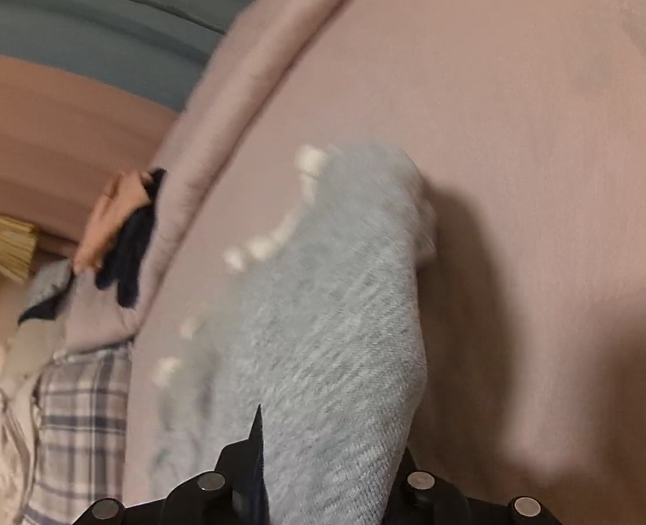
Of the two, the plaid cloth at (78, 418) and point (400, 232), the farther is the plaid cloth at (78, 418).
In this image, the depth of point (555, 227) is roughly 121 mm.
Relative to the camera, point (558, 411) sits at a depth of 94 mm.
